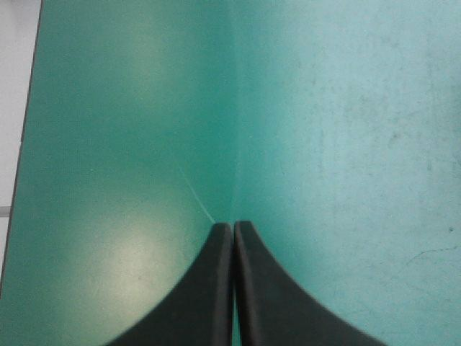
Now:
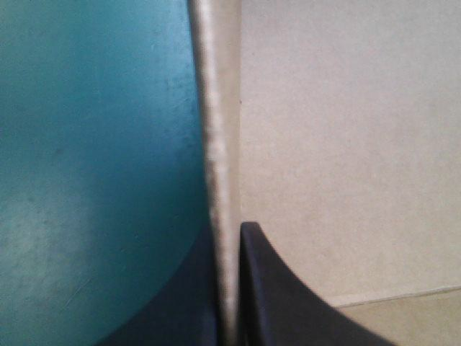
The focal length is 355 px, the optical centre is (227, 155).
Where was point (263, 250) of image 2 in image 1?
on the gripper
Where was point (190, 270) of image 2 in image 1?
on the gripper
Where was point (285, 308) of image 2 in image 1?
on the gripper
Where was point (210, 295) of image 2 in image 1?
on the gripper
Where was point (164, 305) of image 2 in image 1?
on the gripper
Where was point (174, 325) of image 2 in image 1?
on the gripper
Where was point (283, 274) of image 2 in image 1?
on the gripper
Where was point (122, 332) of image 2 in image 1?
on the gripper
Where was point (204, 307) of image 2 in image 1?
on the gripper
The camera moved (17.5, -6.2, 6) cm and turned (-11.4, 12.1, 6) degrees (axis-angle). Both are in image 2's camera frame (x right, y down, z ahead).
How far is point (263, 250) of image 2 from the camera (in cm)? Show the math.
Match in image 1: it moves with the camera, so can't triangulate
Depth ≈ 9.5 cm
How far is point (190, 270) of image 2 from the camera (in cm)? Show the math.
Match in image 1: it moves with the camera, so can't triangulate
Depth ≈ 8.7 cm
